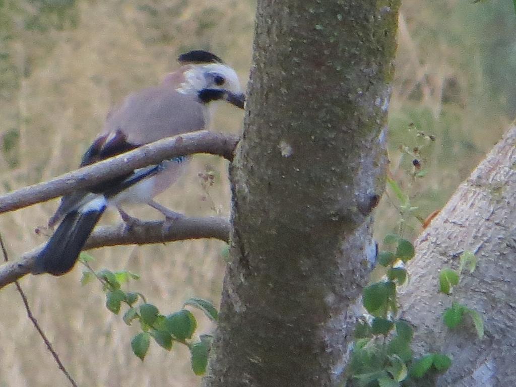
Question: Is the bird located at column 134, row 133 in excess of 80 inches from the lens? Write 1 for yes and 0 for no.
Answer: 0

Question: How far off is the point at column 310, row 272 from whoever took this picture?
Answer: I'd estimate 29.0 inches.

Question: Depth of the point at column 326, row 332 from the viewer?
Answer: I'd estimate 29.8 inches.

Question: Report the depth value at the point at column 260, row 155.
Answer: 28.5 inches from the camera.

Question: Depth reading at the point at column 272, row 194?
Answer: Looks like 28.6 inches.

